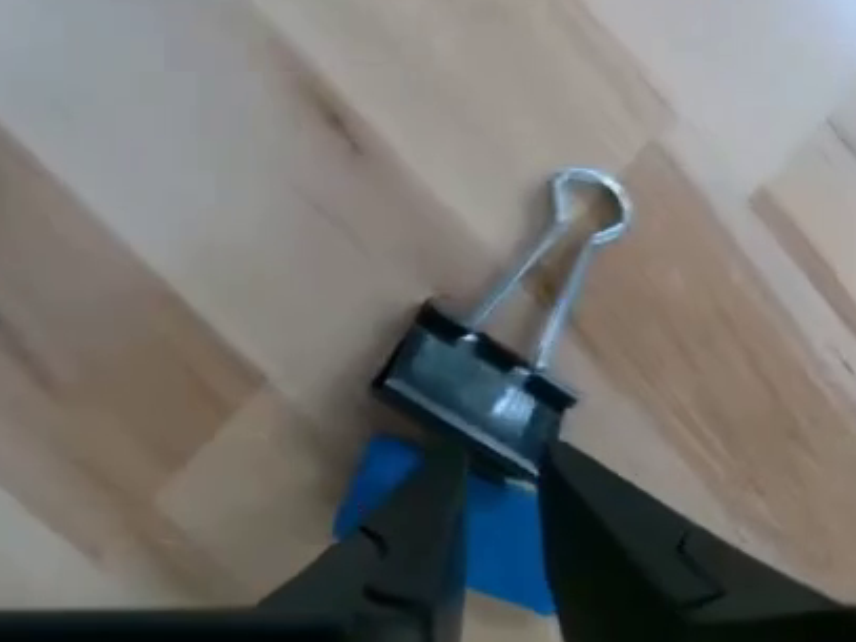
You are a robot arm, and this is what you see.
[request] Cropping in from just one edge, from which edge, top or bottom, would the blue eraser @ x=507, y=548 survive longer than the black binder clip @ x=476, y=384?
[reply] Top
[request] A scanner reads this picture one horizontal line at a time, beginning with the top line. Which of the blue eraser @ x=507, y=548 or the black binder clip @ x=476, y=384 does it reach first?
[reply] The black binder clip
